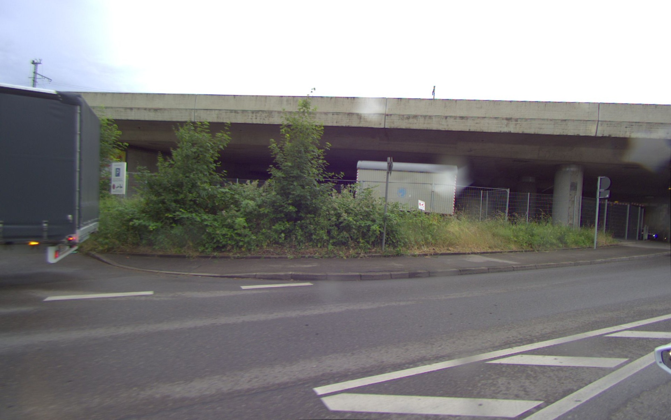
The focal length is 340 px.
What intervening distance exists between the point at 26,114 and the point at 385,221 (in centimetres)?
853

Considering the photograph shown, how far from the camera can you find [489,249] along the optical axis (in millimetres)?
12440

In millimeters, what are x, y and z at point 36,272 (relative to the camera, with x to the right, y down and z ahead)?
(-6012, 1145, 6861)

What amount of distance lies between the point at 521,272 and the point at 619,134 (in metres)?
15.0

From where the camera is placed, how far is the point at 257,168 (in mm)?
41534

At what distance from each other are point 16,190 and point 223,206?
5.40 m

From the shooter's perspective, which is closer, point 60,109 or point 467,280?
point 60,109

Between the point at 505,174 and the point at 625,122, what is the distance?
1315cm

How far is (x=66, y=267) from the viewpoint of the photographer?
7.66 m

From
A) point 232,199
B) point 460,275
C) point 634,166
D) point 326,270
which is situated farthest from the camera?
point 634,166

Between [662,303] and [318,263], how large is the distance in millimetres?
6665

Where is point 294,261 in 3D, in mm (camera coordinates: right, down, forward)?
(-1088, 1171, 8579)

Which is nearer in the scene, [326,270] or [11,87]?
[11,87]

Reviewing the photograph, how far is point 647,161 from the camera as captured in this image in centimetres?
2060

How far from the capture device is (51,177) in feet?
19.1

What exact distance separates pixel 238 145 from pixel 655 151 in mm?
27362

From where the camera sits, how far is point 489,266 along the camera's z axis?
9448 millimetres

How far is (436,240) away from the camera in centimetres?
1183

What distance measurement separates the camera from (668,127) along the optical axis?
18.1 metres

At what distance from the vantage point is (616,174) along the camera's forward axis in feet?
85.8

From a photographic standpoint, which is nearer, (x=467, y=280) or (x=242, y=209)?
(x=467, y=280)

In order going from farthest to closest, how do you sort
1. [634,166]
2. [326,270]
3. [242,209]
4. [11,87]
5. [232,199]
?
[634,166] → [232,199] → [242,209] → [326,270] → [11,87]

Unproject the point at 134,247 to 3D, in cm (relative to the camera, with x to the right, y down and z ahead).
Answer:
(-562, 92, 951)
